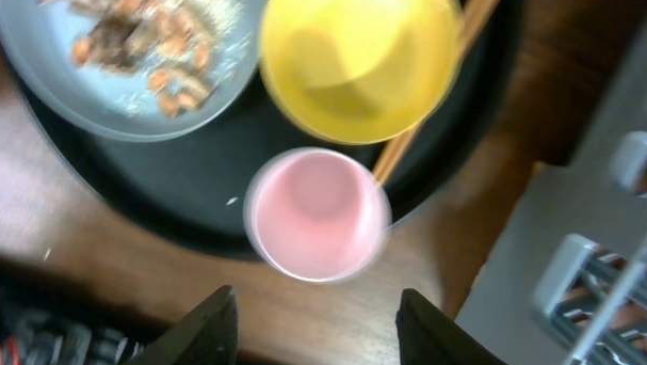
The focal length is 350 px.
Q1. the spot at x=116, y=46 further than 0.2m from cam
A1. Yes

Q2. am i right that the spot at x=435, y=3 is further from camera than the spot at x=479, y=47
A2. No

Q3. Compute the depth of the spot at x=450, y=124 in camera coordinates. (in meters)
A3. Roughly 0.269m

